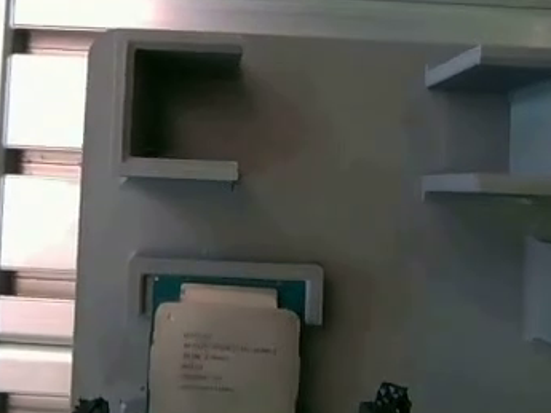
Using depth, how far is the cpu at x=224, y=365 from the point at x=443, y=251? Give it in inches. Around 3.1 inches
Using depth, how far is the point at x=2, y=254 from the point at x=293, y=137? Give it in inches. Around 4.0 inches
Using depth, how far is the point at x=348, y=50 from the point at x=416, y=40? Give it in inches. Around 1.0 inches
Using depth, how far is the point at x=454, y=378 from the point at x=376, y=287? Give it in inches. Around 1.5 inches
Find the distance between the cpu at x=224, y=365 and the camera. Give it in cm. Around 18.6 centimeters
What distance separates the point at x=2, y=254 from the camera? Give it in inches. Around 7.9 inches
